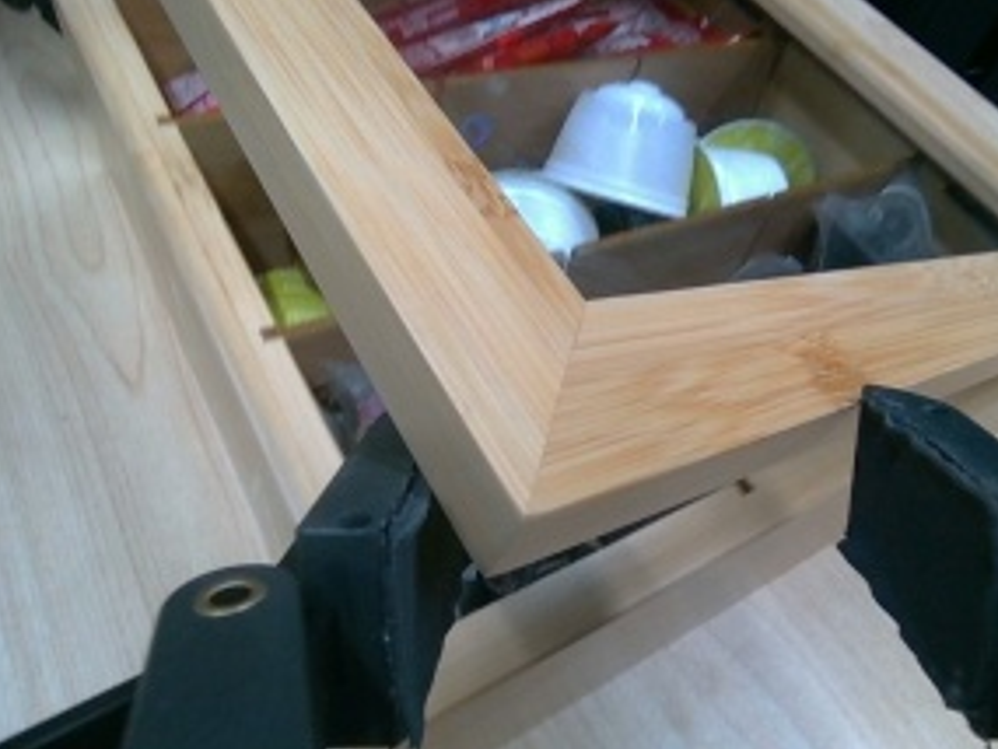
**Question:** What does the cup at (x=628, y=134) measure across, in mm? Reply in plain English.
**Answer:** The estimated width of the cup at (x=628, y=134) is 40 mm.

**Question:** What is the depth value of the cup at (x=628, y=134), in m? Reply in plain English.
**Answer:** In camera coordinates, the cup at (x=628, y=134) has a depth of 0.220 m.

